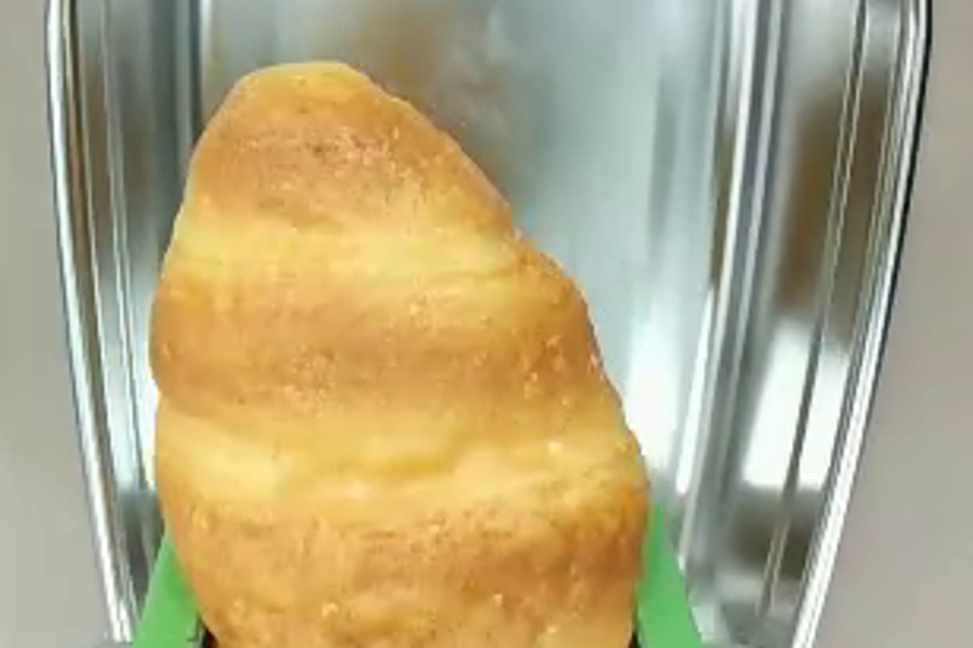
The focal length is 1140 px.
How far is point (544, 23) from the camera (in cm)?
21.0
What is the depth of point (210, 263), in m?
0.112
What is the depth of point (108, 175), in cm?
17.4
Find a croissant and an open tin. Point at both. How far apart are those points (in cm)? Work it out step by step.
Croissant: pixel (396, 482), depth ≈ 10.6 cm
Open tin: pixel (822, 102), depth ≈ 19.0 cm
Offset across the image ≈ 8.7 cm
Depth offset = 19.0 - 10.6 = 8.4 cm
Total distance = sqrt(offset across the image^2 + depth offset^2) = sqrt(8.7^2 + 8.4^2) = 12.1 cm
